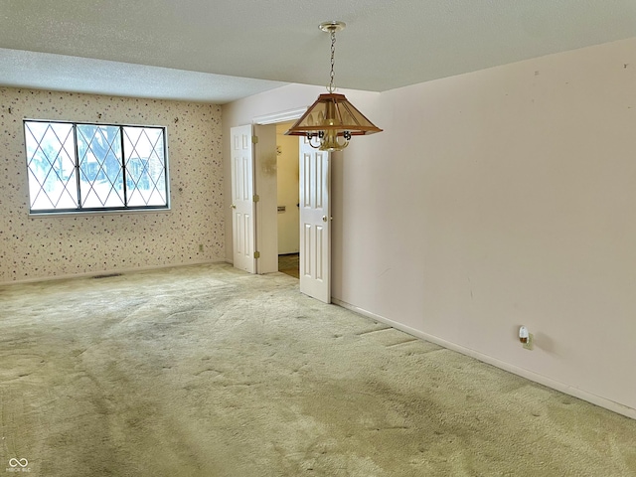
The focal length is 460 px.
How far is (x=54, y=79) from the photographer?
4.95 metres

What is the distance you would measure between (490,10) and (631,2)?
576mm

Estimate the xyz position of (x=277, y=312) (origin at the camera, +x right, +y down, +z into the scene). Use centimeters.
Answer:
(-40, 74, 459)

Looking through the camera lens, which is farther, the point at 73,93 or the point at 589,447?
the point at 73,93

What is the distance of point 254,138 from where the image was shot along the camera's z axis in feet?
20.2

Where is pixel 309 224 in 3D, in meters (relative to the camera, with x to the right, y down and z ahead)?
(-0.10, -0.16, 5.16)

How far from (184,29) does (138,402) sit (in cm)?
216

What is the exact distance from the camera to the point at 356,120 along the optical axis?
90.7 inches

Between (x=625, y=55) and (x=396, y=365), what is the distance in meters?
2.39

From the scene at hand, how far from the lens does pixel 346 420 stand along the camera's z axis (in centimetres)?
258

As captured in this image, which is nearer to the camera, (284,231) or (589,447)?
(589,447)

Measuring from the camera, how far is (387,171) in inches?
163

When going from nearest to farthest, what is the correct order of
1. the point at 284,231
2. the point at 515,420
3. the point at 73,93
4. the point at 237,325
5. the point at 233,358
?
the point at 515,420 < the point at 233,358 < the point at 237,325 < the point at 73,93 < the point at 284,231

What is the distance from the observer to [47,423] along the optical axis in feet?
8.28

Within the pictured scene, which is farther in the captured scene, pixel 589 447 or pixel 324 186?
pixel 324 186

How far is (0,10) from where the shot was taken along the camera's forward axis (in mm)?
2137

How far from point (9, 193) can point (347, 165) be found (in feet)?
13.9

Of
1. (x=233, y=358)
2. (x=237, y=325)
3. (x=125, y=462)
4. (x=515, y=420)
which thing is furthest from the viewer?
(x=237, y=325)

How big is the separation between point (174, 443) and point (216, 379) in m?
0.76

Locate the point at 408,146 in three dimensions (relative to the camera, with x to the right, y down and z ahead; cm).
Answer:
(78, -78, 391)

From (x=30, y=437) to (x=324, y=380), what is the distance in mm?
1697

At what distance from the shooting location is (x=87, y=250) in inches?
245

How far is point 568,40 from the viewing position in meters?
2.54
